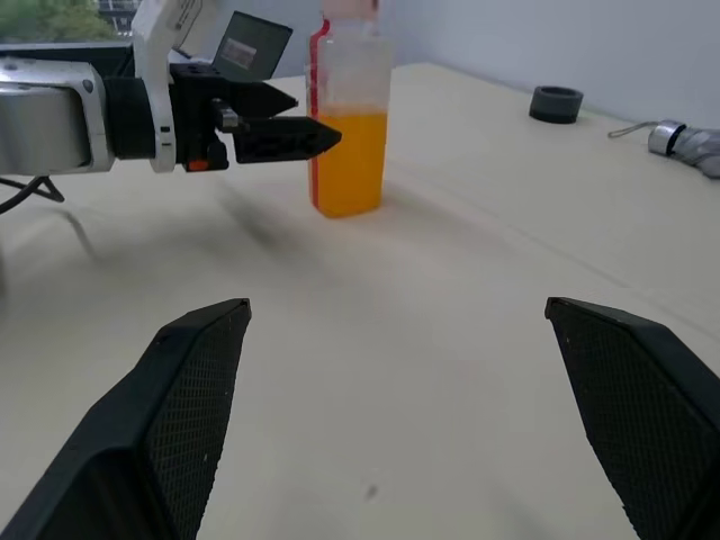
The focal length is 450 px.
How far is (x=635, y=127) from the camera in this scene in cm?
54.6

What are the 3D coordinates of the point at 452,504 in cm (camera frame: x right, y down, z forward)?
(3.9, 9.5, 17.6)

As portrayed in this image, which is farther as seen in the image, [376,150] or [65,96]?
[376,150]

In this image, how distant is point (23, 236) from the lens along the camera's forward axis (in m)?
0.34

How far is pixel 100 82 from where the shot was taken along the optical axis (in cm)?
25.9

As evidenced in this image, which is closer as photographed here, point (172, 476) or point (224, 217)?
point (172, 476)

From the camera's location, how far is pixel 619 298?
29.3cm

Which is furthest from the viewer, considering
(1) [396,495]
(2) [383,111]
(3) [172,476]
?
(2) [383,111]

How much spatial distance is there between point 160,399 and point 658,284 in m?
0.34

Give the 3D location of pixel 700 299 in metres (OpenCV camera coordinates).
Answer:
(0.231, 0.021, 0.293)

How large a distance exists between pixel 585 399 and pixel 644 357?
0.02 metres

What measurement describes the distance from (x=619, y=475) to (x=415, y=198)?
349mm

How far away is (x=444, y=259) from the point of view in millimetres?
328

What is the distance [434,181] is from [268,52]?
24.91 inches

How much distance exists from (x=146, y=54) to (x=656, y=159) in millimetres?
533

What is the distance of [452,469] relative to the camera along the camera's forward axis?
0.19 meters

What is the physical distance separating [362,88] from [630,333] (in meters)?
0.30

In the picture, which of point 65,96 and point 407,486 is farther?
point 65,96

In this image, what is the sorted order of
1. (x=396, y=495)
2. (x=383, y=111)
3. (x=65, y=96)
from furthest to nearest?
1. (x=383, y=111)
2. (x=65, y=96)
3. (x=396, y=495)

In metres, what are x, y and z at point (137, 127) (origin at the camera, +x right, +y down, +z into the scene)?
(-0.134, -0.087, 0.269)

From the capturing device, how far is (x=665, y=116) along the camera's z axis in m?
0.59

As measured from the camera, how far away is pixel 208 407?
0.08 meters

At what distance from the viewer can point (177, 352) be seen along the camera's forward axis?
71mm
